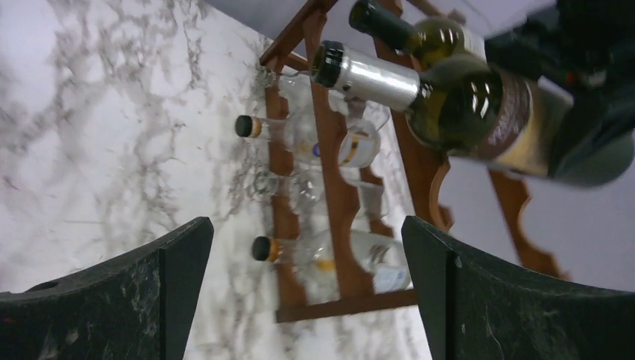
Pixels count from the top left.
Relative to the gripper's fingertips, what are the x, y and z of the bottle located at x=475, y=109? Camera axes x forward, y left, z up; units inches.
(2.9, -4.4, 2.7)
